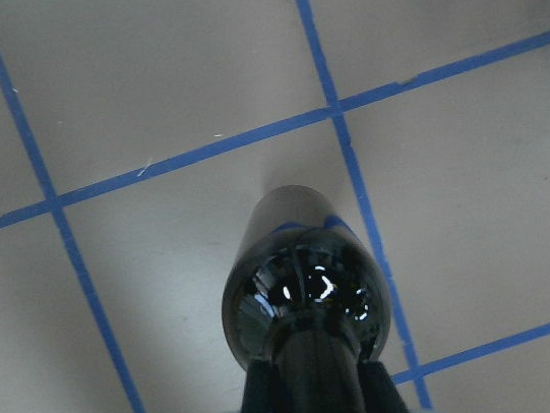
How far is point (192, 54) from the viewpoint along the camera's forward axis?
14.67 inches

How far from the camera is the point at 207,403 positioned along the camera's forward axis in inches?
16.14

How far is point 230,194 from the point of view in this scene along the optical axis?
0.387 m

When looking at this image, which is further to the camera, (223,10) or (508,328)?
(508,328)

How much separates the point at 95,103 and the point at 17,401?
0.870ft

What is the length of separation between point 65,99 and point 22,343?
0.684 feet

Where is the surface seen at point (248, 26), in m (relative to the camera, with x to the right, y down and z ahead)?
(-0.021, -0.141, 0.371)

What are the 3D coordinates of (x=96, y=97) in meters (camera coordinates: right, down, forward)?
(-0.142, -0.087, 0.376)

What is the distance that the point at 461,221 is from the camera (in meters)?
0.393

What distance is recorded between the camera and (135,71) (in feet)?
1.227

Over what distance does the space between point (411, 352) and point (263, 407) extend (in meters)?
0.313

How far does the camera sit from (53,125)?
37.8 centimetres

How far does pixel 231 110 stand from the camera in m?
0.379

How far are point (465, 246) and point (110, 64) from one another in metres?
0.326

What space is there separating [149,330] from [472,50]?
35.2 centimetres

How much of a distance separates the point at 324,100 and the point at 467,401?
0.962 ft

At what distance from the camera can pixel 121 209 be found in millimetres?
387

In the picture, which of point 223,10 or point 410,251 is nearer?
point 223,10

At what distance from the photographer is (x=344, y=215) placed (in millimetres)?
390

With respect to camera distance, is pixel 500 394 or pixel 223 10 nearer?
pixel 223 10

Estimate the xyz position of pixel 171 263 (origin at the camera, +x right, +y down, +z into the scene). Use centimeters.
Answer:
(-8.7, 4.8, 39.4)
